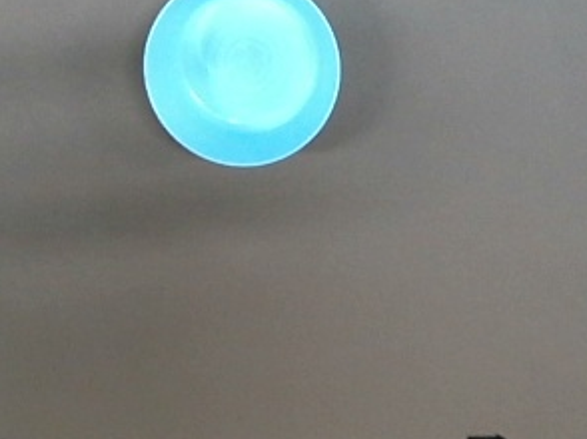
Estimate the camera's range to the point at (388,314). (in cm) roughly 56.1cm
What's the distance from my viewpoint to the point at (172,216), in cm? roughly 54.4cm
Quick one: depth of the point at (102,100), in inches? roughly 20.4in
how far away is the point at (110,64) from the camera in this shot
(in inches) roughly 20.1in
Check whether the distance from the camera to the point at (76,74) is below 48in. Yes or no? yes
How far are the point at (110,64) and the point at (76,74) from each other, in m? roughly 0.024m
